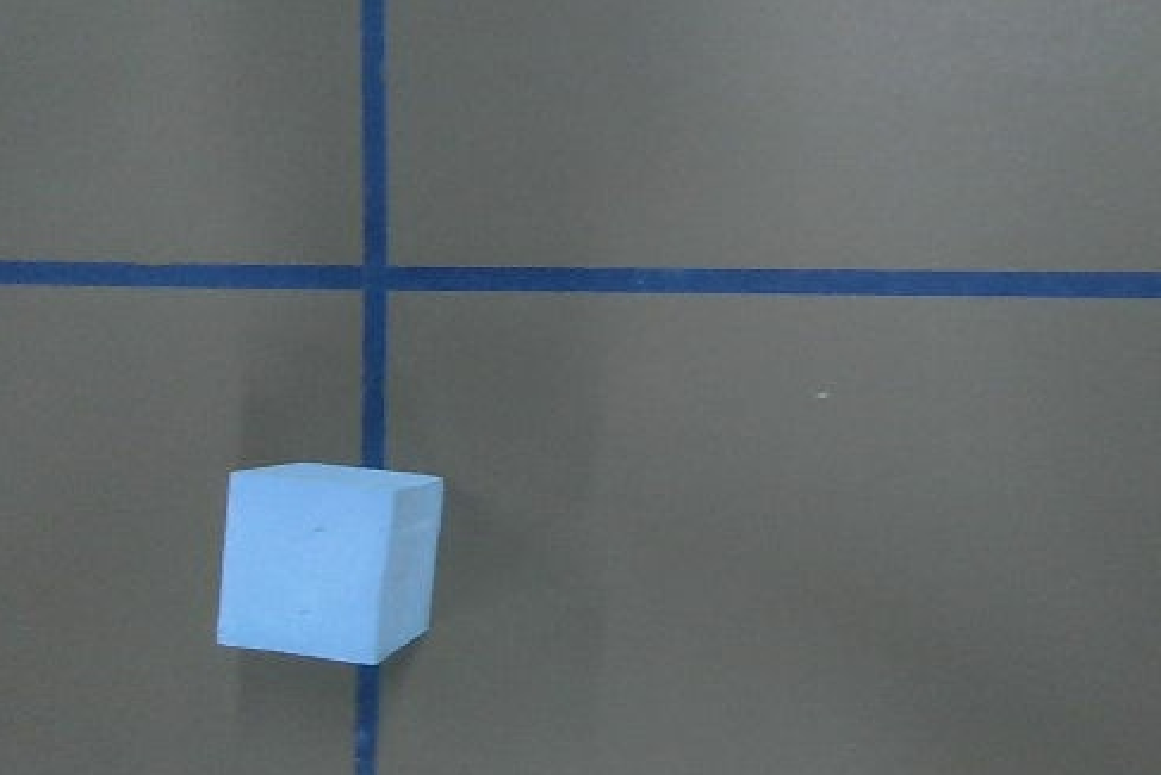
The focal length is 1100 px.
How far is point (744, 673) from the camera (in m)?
0.430
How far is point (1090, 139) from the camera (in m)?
0.422
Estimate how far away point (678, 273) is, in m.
0.435
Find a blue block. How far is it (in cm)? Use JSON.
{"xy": [327, 544], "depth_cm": 38.4}
